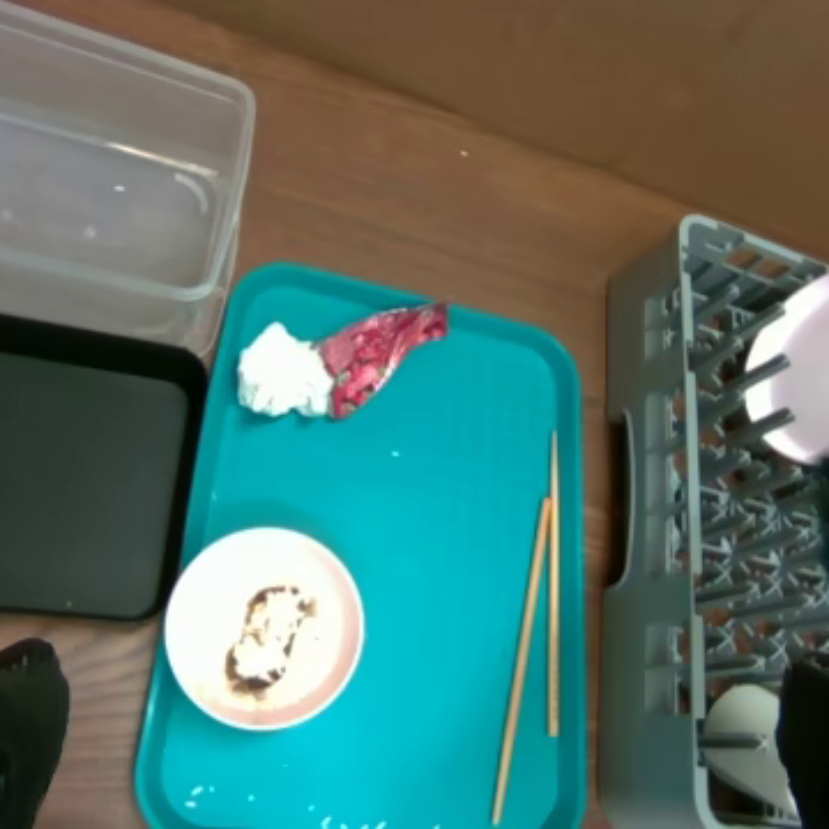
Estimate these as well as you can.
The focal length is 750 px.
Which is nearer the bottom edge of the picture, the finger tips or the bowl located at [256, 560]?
the finger tips
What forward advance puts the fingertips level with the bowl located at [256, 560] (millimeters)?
324 millimeters
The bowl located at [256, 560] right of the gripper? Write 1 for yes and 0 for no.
0
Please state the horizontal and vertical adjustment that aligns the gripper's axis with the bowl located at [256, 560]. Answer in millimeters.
110 millimeters to the left, 225 millimeters down
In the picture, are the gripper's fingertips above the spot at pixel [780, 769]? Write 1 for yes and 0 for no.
1
